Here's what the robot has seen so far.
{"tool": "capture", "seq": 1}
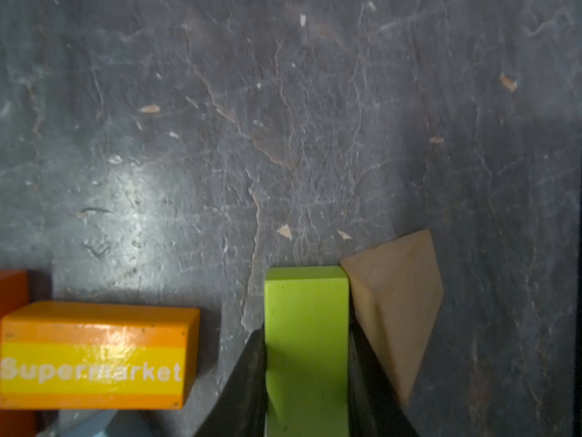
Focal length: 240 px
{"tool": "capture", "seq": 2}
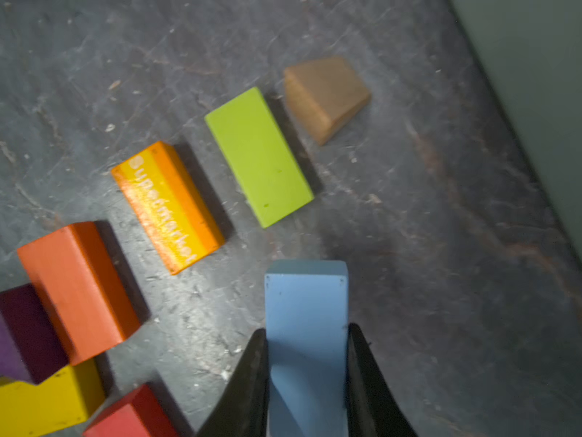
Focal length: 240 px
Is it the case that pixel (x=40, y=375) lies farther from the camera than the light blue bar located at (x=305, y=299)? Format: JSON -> {"value": true}
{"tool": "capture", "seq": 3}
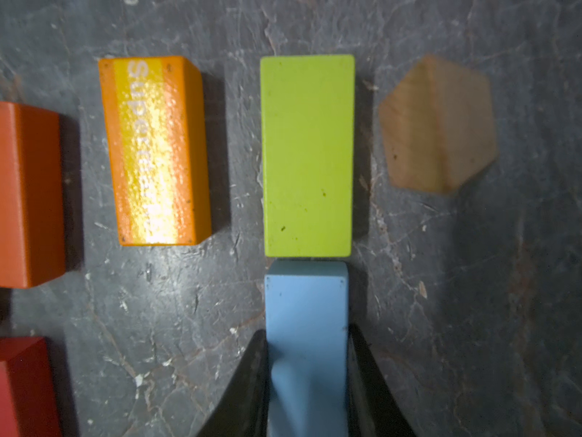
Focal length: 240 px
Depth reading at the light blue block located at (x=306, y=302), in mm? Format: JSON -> {"value_mm": 82}
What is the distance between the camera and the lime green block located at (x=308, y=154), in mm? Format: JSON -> {"value_mm": 77}
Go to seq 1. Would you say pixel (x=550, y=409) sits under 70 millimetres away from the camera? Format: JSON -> {"value": false}
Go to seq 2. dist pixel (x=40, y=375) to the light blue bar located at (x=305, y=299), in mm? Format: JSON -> {"value_mm": 127}
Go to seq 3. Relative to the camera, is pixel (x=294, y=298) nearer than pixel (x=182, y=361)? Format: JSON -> {"value": true}
